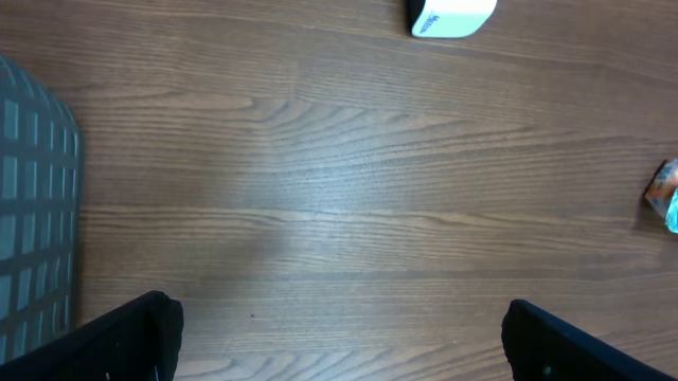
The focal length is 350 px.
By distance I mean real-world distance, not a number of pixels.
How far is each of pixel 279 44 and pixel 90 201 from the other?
0.258 m

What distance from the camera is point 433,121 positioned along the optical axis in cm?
43.1

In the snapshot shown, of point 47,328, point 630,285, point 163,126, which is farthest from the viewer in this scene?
point 630,285

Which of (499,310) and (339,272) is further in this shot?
(499,310)

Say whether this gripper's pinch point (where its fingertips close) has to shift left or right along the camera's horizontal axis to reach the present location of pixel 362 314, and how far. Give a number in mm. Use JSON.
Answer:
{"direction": "right", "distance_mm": 27}

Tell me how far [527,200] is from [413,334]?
0.763 ft

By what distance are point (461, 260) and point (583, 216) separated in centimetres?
20.1

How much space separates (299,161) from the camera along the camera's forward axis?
39.1 centimetres

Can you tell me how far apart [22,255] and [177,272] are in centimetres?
14.6

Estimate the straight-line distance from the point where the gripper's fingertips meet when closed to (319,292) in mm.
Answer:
309

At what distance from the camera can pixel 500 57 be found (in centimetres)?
45.5

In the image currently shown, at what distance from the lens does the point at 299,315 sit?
387 mm

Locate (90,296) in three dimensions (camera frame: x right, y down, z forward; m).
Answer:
(-0.250, 0.106, 0.340)

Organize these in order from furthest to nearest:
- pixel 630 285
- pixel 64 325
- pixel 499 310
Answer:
pixel 630 285 → pixel 499 310 → pixel 64 325

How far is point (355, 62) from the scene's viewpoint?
409 mm

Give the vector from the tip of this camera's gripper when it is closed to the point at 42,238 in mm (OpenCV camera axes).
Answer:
(-216, 1, 153)

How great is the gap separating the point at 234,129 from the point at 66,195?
0.162 m

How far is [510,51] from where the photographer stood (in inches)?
18.08

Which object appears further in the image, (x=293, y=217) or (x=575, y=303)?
(x=575, y=303)

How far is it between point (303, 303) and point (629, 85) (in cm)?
56.2

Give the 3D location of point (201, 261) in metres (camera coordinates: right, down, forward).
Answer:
(-0.148, 0.075, 0.365)

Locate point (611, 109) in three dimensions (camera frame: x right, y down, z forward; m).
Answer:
(0.395, -0.119, 0.496)

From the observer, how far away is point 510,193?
45.3 centimetres

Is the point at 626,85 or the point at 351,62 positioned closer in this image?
the point at 351,62

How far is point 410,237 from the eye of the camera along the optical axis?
419mm

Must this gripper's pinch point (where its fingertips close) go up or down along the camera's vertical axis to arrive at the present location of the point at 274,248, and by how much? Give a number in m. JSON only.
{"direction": "down", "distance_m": 0.030}

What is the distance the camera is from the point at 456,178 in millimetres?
435
